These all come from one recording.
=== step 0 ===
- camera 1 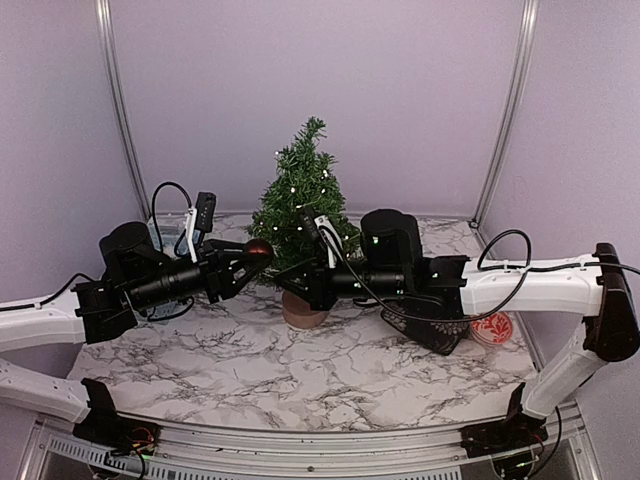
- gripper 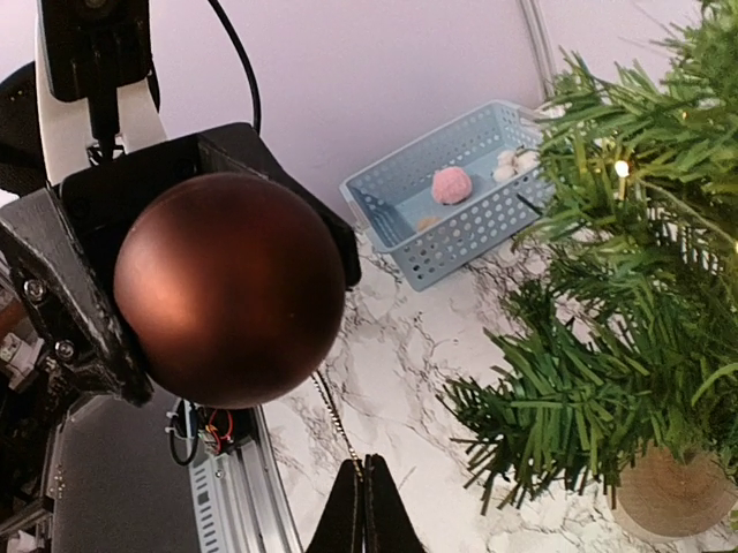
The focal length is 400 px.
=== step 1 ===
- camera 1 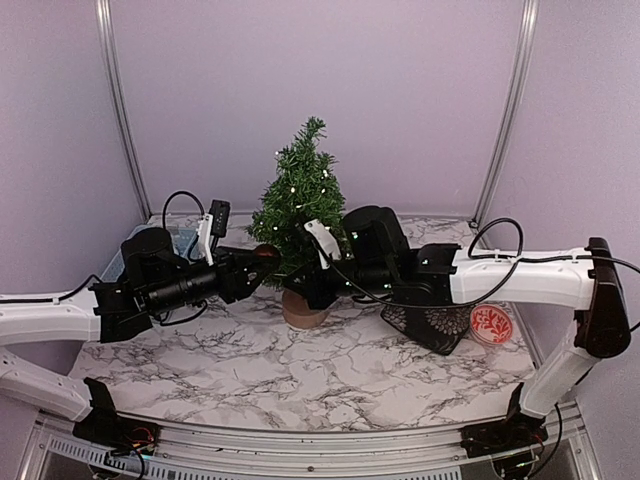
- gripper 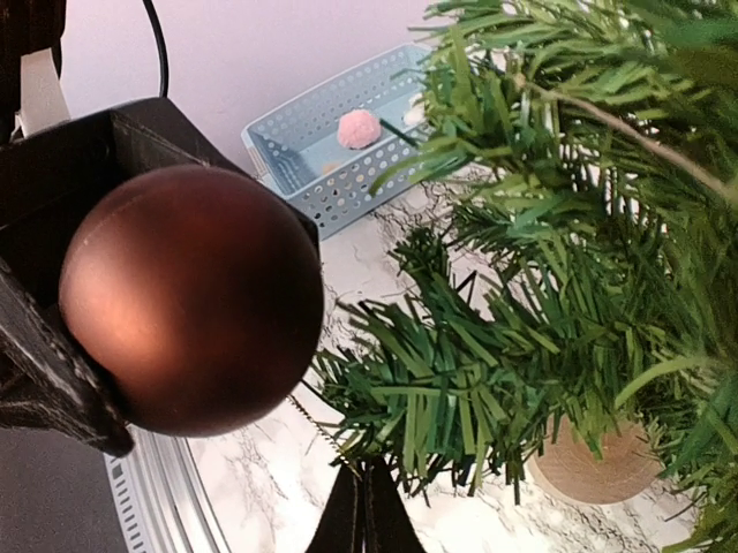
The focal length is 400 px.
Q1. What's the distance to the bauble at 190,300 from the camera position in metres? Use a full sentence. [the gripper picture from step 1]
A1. The bauble at 190,300 has a depth from the camera of 0.047 meters.

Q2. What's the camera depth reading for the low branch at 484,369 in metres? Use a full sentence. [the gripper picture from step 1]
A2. Measured from the camera, the low branch at 484,369 is 0.087 meters away.

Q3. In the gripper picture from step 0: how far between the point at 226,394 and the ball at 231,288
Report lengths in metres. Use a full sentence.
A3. Taking depth into account, the point at 226,394 and the ball at 231,288 are 0.020 meters apart.

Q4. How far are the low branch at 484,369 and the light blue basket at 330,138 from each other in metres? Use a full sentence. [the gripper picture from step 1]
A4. The light blue basket at 330,138 lies at a distance from the low branch at 484,369 of about 0.542 meters.

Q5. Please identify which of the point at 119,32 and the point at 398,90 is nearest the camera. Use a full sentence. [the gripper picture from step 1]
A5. Of the point at 119,32 and the point at 398,90, the lower depth value goes to the point at 119,32.

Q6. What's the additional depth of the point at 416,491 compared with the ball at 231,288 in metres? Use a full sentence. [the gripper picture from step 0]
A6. Subtracting the depth of the ball at 231,288 from that of the point at 416,491 gives 0.255 meters.

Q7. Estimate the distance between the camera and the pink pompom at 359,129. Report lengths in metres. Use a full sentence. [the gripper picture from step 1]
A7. The picture puts the pink pompom at 359,129 at a depth of 0.512 meters.

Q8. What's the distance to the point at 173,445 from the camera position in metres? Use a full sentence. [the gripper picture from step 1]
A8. The distance from the camera to the point at 173,445 is 0.361 meters.

